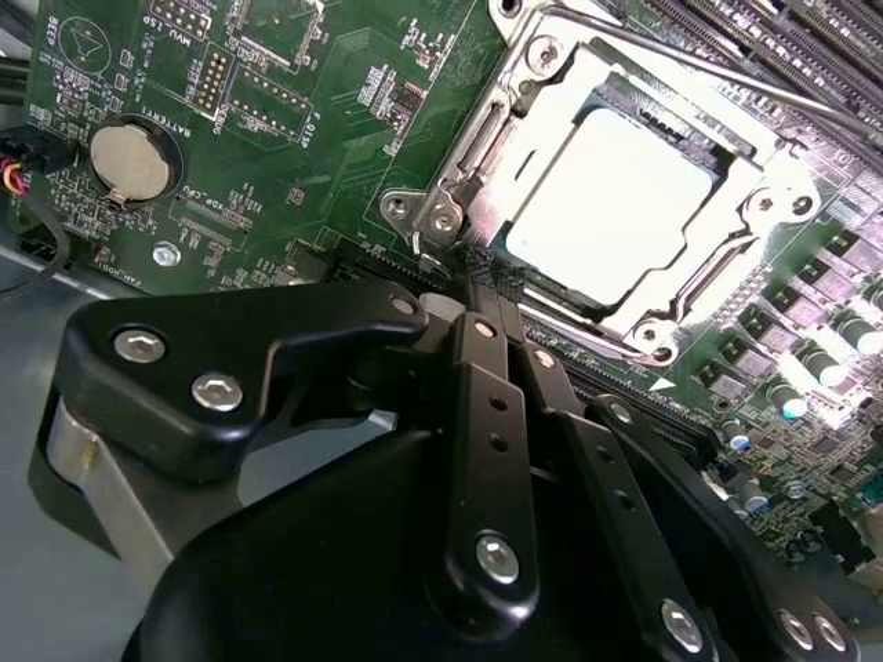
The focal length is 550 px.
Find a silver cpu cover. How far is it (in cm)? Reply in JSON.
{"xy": [651, 226], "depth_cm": 14.3}
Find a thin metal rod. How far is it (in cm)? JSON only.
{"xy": [845, 120], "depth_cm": 13.4}
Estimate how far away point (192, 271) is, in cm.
16.2
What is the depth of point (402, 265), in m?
0.16
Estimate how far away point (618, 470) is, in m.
0.09
